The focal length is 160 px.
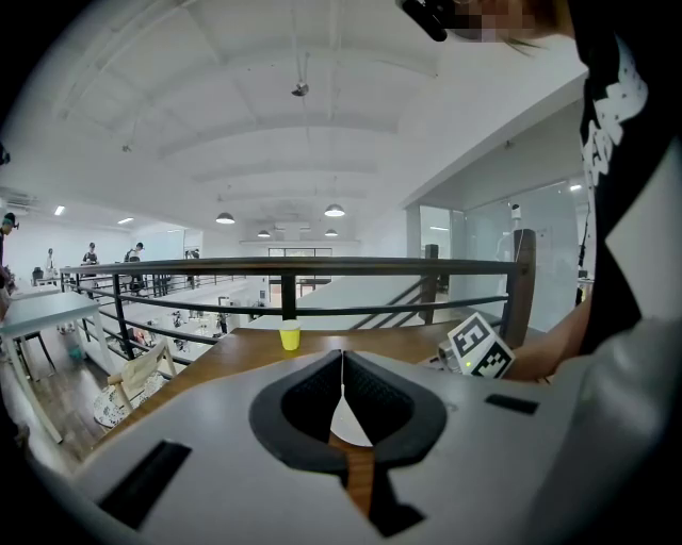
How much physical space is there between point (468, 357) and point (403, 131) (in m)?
3.637

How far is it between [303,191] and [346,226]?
2.001m

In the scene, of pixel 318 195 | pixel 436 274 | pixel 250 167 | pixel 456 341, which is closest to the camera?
pixel 456 341

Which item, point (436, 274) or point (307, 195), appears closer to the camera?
point (436, 274)

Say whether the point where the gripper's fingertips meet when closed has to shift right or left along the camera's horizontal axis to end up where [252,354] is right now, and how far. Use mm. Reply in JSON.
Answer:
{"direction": "left", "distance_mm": 265}

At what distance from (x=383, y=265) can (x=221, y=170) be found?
16.330ft

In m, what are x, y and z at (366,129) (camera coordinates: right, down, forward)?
(0.531, -2.799, 2.520)

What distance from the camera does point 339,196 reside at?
470.2cm

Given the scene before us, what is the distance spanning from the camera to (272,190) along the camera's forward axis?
4352 millimetres

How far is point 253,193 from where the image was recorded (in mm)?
4329

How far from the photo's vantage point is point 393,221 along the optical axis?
3.564 m

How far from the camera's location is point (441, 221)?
334.4 centimetres

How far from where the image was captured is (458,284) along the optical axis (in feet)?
10.027

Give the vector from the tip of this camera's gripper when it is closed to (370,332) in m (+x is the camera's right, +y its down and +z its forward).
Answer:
(0.116, 0.189, 0.498)

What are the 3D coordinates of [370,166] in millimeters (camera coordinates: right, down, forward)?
(795, -2672, 3615)

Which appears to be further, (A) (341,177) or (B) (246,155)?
(A) (341,177)

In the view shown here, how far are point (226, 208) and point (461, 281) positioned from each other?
7058 millimetres

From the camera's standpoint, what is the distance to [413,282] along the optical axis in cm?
230.9

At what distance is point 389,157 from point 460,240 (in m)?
2.544

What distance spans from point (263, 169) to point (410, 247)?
4.141m

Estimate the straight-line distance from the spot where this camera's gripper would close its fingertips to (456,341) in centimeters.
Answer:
20.2

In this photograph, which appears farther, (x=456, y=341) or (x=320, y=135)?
(x=320, y=135)

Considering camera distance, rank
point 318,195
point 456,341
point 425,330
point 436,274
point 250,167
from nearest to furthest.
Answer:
point 456,341
point 425,330
point 436,274
point 250,167
point 318,195

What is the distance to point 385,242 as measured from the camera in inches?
161.22

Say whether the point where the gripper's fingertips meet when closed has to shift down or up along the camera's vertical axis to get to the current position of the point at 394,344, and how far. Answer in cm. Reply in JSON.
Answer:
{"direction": "down", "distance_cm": 19.6}

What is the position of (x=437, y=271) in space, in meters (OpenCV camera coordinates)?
(0.470, 0.002, 0.697)

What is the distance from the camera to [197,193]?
11.401ft
